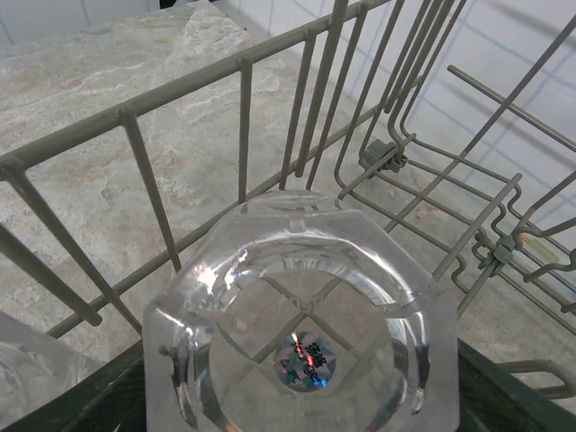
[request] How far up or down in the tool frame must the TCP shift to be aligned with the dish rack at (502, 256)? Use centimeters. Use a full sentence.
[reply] The up/down offset of the dish rack at (502, 256) from the tool axis, in the gripper's frame, is 5.1 centimetres down.
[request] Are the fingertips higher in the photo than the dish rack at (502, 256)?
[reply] No.
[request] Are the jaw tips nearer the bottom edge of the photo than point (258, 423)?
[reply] No.
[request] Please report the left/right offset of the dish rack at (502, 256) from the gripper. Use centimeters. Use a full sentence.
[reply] I need to move sideways to line up with the dish rack at (502, 256), and the move is 13.5 centimetres right.
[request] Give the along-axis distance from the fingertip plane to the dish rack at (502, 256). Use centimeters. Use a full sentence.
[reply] The remaining forward travel before the fingers are even with the dish rack at (502, 256) is 12.6 centimetres.
